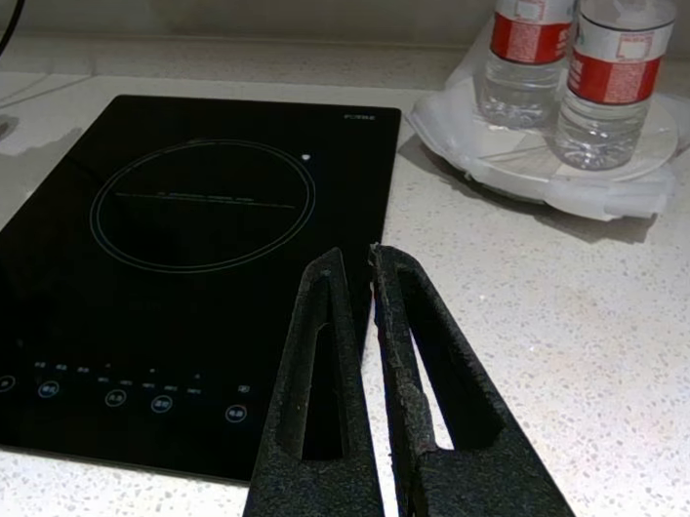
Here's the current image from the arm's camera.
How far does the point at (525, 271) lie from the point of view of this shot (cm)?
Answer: 47.4 centimetres, roughly.
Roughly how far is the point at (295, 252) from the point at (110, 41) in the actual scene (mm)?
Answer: Roughly 410 millimetres in a straight line.
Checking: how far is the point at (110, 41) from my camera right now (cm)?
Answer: Roughly 72.2 centimetres.
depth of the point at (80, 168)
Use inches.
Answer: About 22.8 inches.
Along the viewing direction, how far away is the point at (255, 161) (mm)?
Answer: I'd estimate 581 millimetres.
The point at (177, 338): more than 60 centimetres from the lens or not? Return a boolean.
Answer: False
